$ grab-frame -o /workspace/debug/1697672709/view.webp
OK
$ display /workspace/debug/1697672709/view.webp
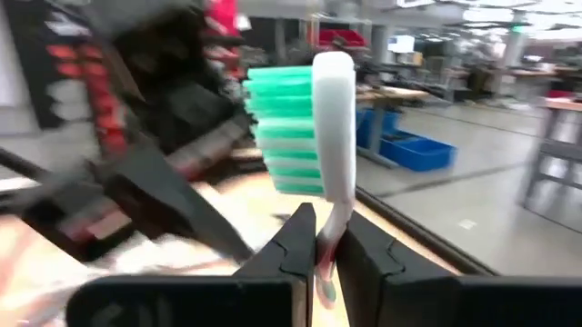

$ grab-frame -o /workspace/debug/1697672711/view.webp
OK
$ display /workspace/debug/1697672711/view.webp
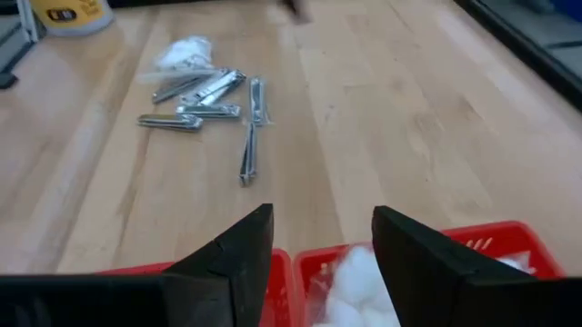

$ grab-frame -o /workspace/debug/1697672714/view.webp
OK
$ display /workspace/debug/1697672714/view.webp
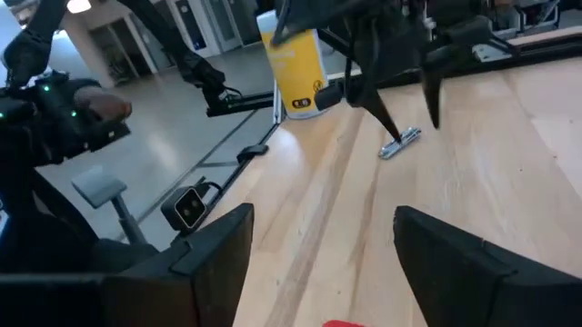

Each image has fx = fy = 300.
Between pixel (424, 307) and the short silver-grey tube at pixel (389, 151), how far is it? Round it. roughly 0.4 m
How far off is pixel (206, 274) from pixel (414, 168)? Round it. roughly 0.4 m
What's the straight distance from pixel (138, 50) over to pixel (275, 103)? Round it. roughly 5.4 m
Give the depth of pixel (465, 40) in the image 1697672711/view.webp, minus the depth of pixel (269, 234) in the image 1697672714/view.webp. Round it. 0.1 m
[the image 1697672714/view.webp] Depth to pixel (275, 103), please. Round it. roughly 0.7 m
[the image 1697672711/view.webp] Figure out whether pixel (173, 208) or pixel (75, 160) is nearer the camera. pixel (173, 208)
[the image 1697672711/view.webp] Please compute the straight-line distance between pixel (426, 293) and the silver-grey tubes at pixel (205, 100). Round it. roughly 0.3 m
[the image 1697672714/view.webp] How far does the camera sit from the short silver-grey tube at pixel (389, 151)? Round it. roughly 0.4 m
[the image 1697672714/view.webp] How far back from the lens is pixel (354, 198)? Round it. roughly 0.4 m
